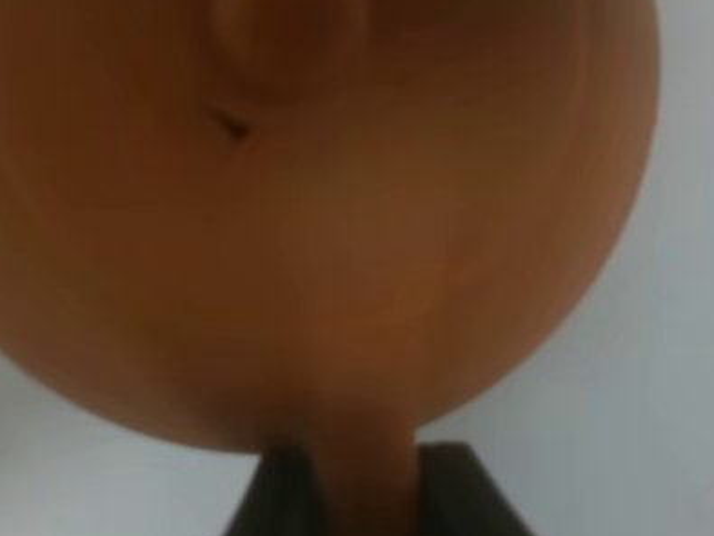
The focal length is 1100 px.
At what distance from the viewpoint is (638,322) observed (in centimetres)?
39.0

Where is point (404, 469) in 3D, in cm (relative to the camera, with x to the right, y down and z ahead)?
(0.5, 2.0, 10.9)

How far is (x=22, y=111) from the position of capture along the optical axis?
0.171m

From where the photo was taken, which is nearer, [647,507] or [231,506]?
[231,506]

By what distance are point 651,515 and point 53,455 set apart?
22.4cm

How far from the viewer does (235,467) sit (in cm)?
31.4

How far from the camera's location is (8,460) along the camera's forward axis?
0.778 feet

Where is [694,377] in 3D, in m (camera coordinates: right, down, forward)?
(0.113, 0.036, 0.381)

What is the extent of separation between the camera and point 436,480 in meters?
0.106

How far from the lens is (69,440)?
25.1cm

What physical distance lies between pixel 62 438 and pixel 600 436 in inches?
8.42

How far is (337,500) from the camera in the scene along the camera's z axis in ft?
0.351

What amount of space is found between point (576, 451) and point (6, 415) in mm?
232

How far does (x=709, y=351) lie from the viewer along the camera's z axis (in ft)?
1.240

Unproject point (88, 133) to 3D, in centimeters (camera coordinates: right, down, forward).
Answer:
(-4.2, -2.1, 17.2)

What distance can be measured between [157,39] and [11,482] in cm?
11.3

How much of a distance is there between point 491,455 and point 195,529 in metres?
0.147

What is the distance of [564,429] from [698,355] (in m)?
0.056

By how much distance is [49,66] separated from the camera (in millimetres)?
171
